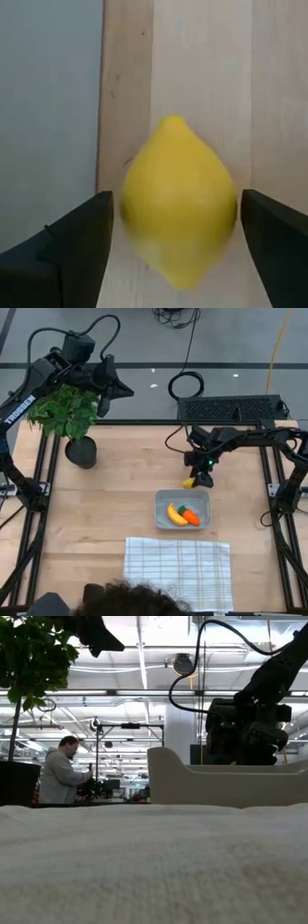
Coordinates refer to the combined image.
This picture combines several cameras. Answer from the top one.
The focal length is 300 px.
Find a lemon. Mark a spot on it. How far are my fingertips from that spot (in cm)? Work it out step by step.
Where the fingertips would meet: pixel (177, 203), depth ~ 10.9 cm
Lemon: pixel (178, 200), depth ~ 9.6 cm
Ahead = object depth - fingertip depth = 9.6 - 10.9 = -1.3 cm
Right of the fingertips ~ -0.1 cm
Down from the fingertips ~ -0.3 cm
Straight-line distance = sqrt(ahead**2 + right**2 + down**2) = sqrt((-1.3)**2 + (-0.1)**2 + (-0.3)**2) = 1.3 cm
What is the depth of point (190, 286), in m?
0.103
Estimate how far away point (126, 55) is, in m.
0.151
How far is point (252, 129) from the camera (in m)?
0.124
